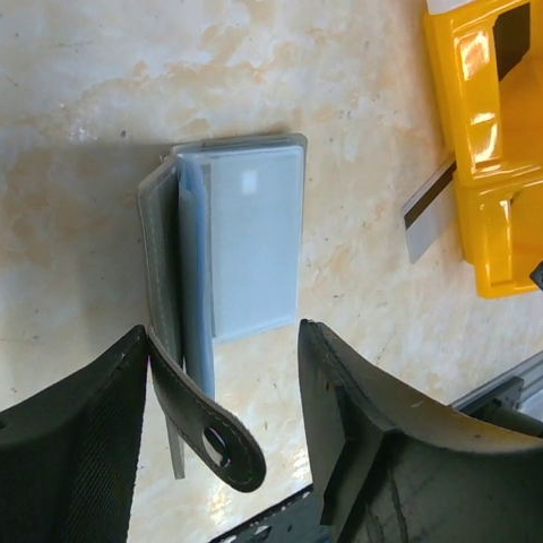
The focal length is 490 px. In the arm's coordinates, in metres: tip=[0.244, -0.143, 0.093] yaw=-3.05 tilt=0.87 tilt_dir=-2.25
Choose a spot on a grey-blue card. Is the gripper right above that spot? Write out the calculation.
Grey-blue card: at (255, 243)
Spot straight below the gripper: (109, 274)
Offset right in the picture ≈ 0.069 m
Offset up in the picture ≈ 0.007 m
Picture right, in the arm's axes = (cos(yaw), sin(yaw)) = (cos(-3.05), sin(-3.05)) = (-0.996, -0.091)
Picture up, in the arm's axes = (-sin(yaw), cos(yaw)) = (0.091, -0.996)
Move = offset right × picture right + offset up × picture up = 0.069 × (-0.996, -0.091) + 0.007 × (0.091, -0.996) = (-0.068, -0.013) m
Goal = tip + move = (0.244, -0.143) + (-0.068, -0.013) = (0.176, -0.156) m
Length of the move = √((-0.068)² + (-0.013)²) = 0.069 m
Lined up (within 0.02 m)? 0.069 ≥ 0.02, so no
